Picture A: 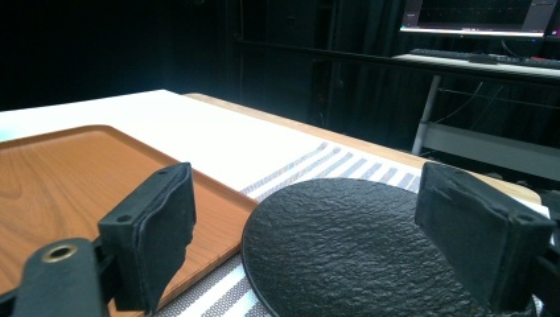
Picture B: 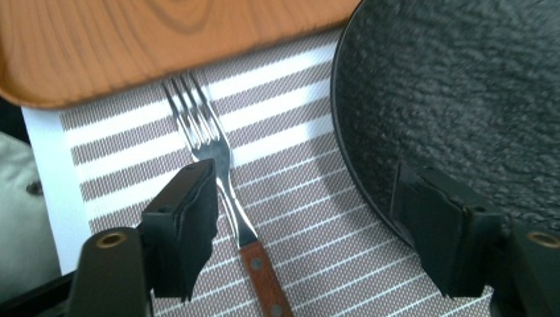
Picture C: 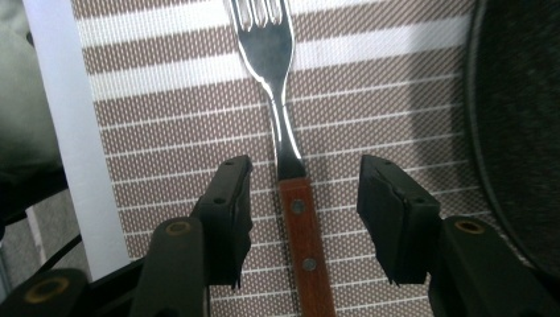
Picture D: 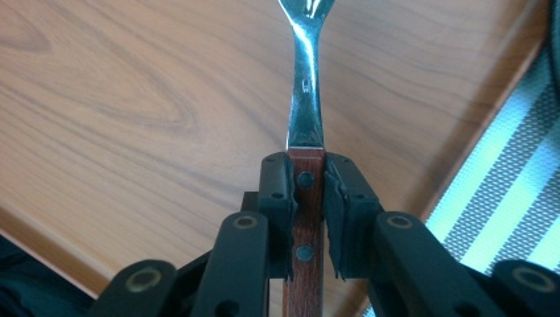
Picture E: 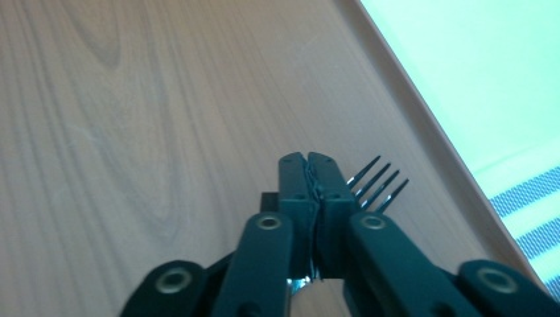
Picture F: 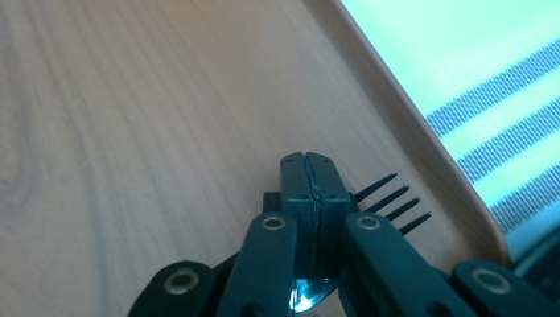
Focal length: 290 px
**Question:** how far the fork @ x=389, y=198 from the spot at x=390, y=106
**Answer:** about 0.04 m

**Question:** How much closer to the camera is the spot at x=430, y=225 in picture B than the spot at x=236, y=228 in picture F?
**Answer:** 0.03 m

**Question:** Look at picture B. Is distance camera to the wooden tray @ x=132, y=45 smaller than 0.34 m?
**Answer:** yes

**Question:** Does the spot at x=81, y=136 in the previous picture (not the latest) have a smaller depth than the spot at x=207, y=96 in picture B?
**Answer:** yes

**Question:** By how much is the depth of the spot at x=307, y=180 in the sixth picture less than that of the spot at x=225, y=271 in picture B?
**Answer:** 0.08 m

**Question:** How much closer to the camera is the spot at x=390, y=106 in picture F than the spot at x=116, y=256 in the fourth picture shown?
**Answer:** 0.06 m

